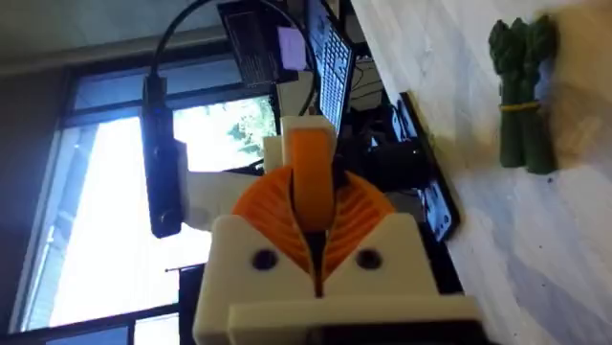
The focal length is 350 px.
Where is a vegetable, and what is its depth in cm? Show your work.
Position in the image: (521, 96)
Opposite edges: (521, 19), (535, 173)
Apparent span = √((535 - 521)² + (173 - 19)²) = 155 px
Physical span ≈ 10.0 cm
Distance = focal length × physical span / apparent span = 350 × 10.0 / 155 = 22.6 cm
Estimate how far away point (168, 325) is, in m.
2.262
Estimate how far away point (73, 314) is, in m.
2.425
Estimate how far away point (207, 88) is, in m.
2.966
